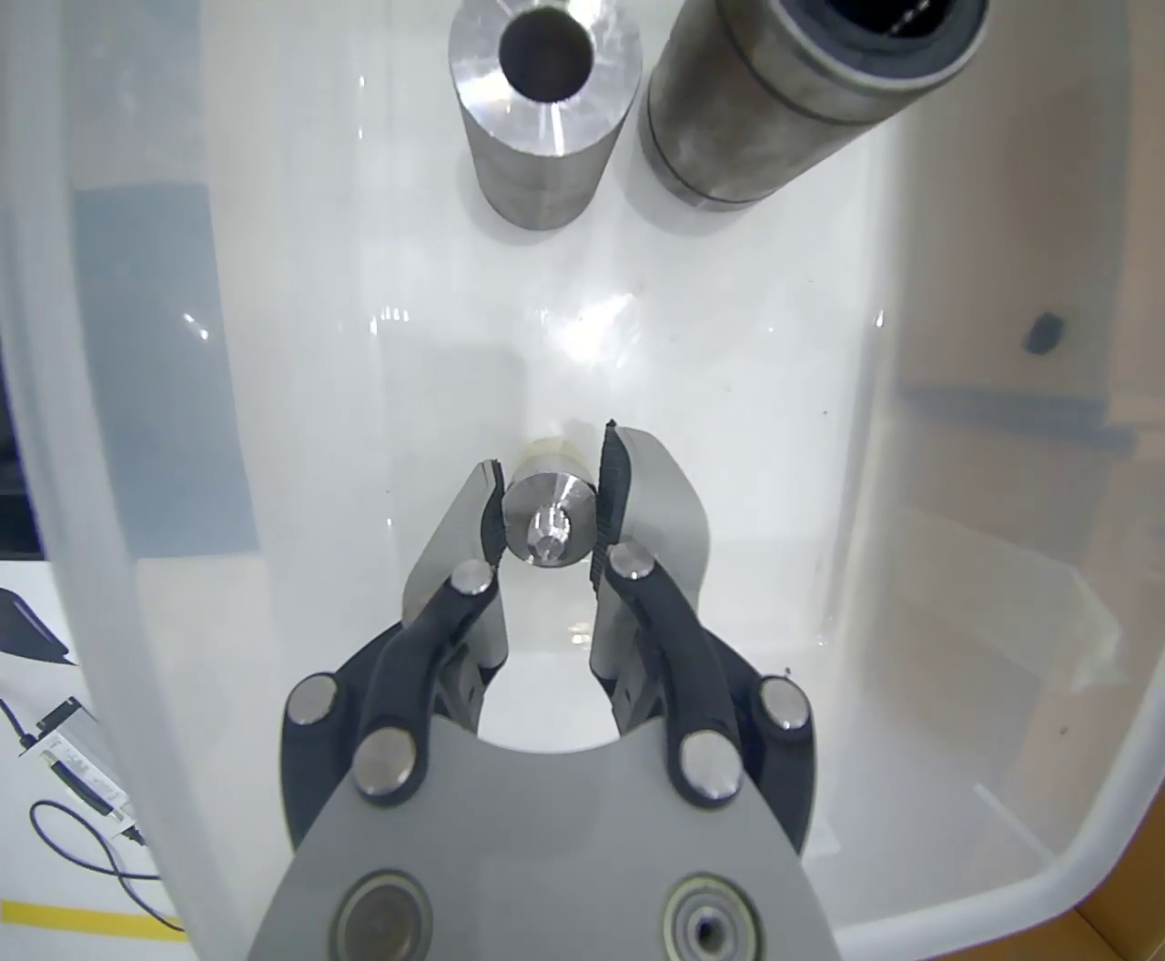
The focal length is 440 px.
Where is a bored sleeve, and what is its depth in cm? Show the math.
Pixel: (546, 107)
Edges: (461, 115), (625, 115)
Size in the image = 625 - 461 = 164 px
True size: about 3.2 cm
Distance from the camera = focal length * true size / size in the image = 440 * 3.2 / 164 = 8.6 cm
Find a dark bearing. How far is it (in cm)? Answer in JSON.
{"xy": [801, 93], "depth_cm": 7.3}
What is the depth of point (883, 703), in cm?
15.4
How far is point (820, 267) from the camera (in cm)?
14.2
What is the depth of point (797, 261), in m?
0.141
